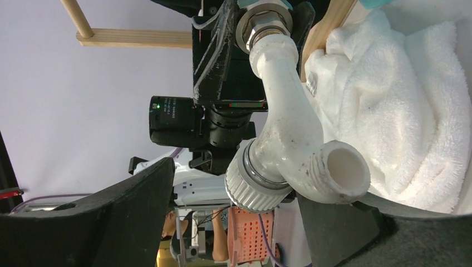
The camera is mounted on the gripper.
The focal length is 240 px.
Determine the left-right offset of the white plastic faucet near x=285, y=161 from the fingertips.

0.022 metres right

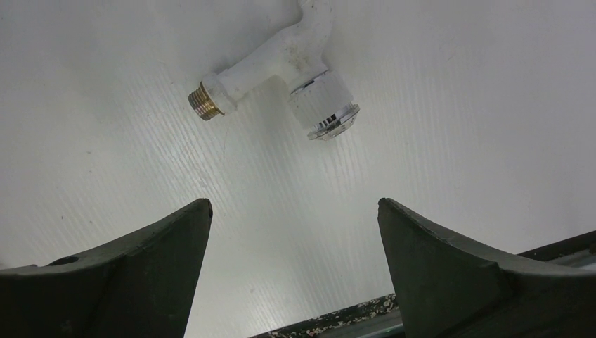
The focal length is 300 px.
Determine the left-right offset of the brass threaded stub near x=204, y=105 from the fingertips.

0.056 metres left

